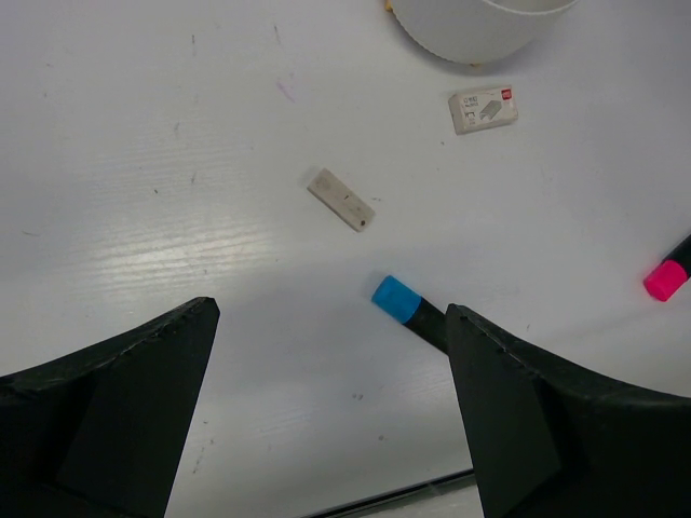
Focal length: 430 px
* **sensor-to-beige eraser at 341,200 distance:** 336 millimetres
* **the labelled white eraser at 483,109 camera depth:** 353 millimetres
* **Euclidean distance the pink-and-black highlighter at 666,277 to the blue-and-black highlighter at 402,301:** 265 millimetres
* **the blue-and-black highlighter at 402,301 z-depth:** 333 millimetres
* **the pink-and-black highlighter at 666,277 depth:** 394 millimetres
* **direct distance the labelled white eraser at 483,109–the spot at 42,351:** 382 millimetres
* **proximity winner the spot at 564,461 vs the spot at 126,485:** The spot at 564,461
